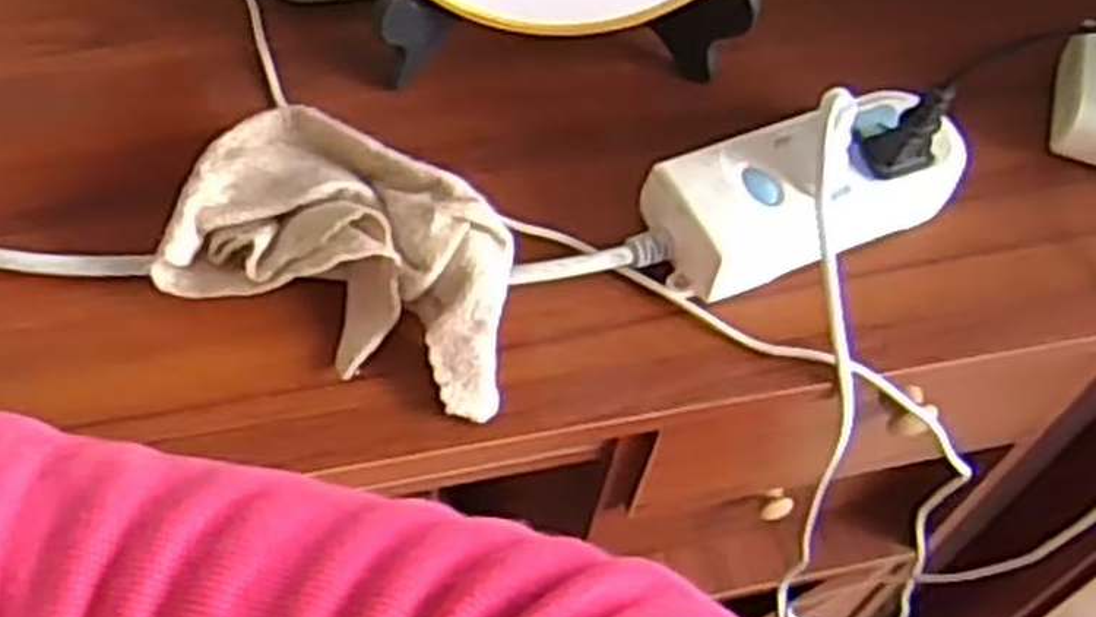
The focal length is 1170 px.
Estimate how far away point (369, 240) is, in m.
0.414
